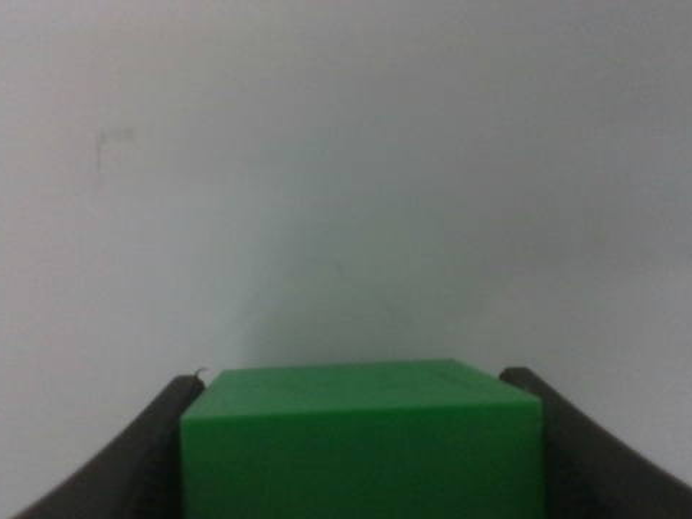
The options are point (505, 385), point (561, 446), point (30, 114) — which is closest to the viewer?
point (561, 446)

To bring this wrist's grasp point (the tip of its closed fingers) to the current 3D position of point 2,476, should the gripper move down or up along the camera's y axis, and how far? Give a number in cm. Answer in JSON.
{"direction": "down", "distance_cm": 2.1}

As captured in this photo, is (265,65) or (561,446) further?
(265,65)

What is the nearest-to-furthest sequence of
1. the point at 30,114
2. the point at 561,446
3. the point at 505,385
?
the point at 561,446 < the point at 505,385 < the point at 30,114

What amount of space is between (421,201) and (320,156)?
1.06 inches

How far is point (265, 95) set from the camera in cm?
15.7

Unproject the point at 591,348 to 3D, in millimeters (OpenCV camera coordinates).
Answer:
(61, 22, 164)

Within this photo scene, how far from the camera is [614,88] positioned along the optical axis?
0.541 feet

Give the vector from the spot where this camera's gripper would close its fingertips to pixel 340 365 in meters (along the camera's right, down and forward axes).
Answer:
(-0.003, -0.004, 0.038)

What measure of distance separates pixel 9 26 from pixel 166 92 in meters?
0.039

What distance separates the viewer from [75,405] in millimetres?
152

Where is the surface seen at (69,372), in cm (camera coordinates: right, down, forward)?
(-6.5, 2.7, 15.2)

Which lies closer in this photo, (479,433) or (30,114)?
(479,433)

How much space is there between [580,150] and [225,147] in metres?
0.087

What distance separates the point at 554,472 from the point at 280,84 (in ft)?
0.352

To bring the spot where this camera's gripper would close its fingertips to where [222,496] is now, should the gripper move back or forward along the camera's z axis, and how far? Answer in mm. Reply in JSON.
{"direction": "back", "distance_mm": 25}

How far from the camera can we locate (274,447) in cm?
9.4

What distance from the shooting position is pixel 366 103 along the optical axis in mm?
159

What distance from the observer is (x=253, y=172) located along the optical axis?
0.514 ft

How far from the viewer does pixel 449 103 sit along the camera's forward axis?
0.161 metres

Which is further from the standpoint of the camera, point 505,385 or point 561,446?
point 505,385

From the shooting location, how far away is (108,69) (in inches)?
6.06

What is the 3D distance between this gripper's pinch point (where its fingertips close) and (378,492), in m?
0.024

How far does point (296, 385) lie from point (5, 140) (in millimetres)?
91

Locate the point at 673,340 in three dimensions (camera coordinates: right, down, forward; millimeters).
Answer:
(82, 20, 165)

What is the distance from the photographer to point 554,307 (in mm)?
163
